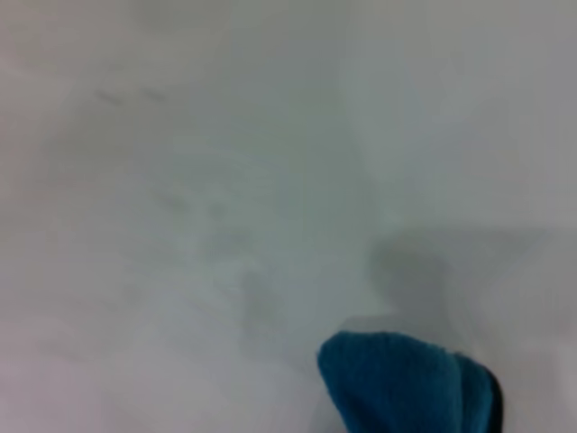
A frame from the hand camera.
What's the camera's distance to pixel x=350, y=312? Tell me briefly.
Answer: 9.2 inches.
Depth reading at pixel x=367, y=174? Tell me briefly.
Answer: Roughly 9.7 inches.
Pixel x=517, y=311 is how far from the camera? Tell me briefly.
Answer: It's about 9.7 inches away.
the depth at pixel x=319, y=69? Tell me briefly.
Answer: About 9.9 inches.
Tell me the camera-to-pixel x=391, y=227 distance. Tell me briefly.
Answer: Approximately 9.6 inches.
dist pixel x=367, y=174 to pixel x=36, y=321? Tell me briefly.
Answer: Around 5.9 inches.
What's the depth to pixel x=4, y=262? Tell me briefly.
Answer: It's about 8.4 inches away.
